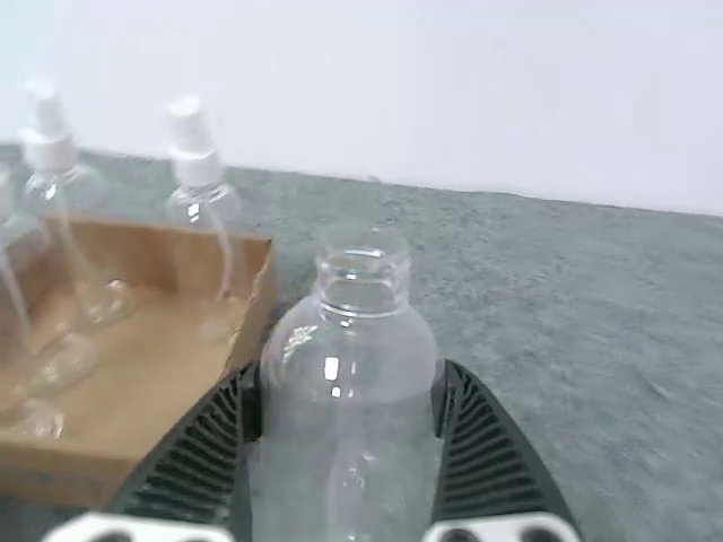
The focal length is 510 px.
**Question:** Which is closer to where the photo was taken from, the point at column 536, row 78 or the point at column 617, row 451? Reply in plain English.
**Answer:** It's the point at column 617, row 451.

**Question:** Which is the more distant of the uncapped bottle at pixel column 345, row 326 and the point at column 548, row 37? Reply in plain English.
**Answer:** I'd go with the point at column 548, row 37.

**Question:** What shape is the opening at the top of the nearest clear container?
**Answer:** Round

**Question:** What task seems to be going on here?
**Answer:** Handling clear spray bottles

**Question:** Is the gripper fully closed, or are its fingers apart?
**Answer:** Open, with its fingers apart

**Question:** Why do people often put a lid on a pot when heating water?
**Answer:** A lid keeps the heat in, so the water boils sooner.

**Question:** So how far away from us is the point at column 166, row 181 in this picture? Reply in plain English.
**Answer:** The depth is 18.0in.

**Question:** I'd like the distance from the camera to the point at column 549, row 124. Reply in plain English.
**Answer:** About 17.0in.

